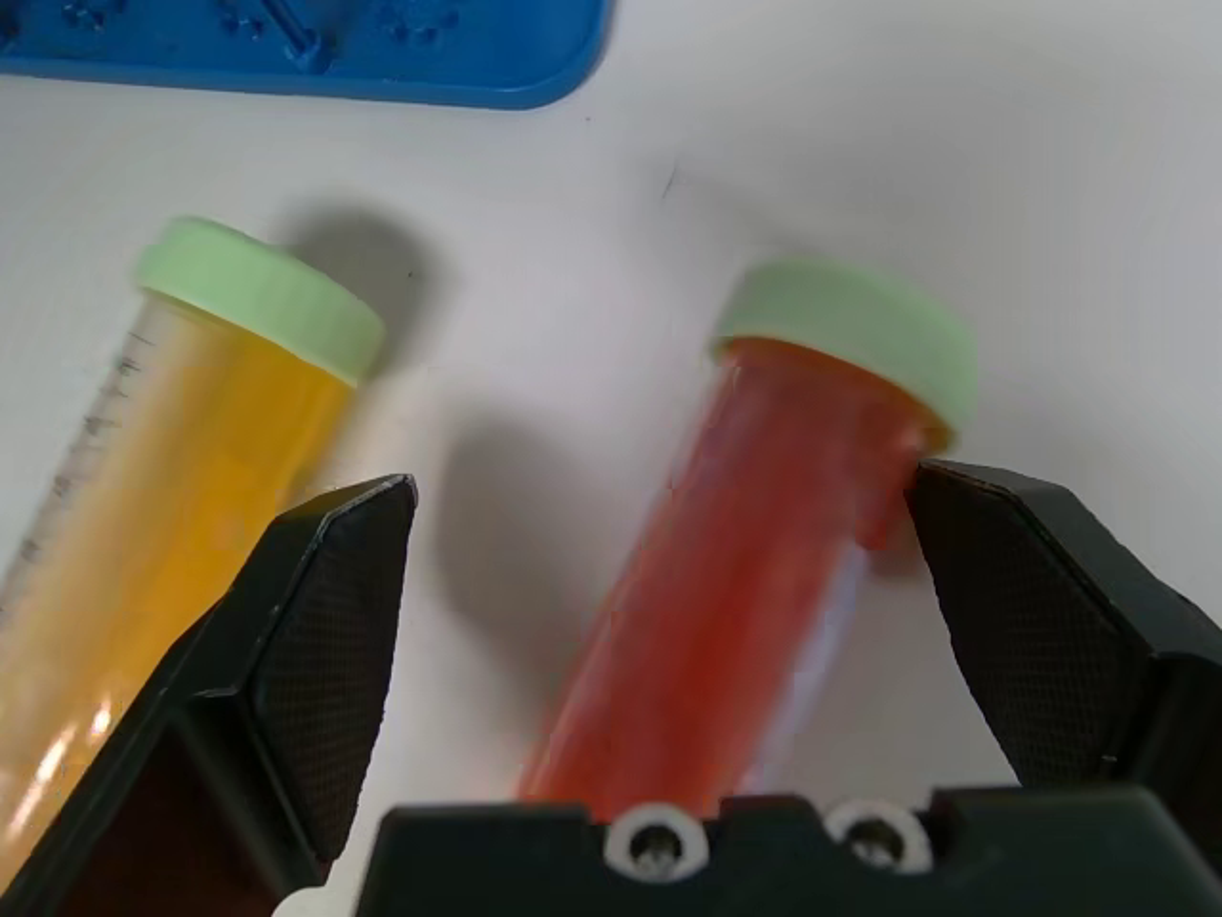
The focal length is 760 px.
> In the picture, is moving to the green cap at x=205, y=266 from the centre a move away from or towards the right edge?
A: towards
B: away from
B
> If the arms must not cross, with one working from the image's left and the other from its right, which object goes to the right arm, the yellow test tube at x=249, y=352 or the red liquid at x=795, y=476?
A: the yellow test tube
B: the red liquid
B
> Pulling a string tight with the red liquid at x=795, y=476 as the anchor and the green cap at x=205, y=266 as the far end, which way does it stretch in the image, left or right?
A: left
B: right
A
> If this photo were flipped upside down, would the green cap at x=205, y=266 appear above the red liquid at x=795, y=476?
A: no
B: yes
A
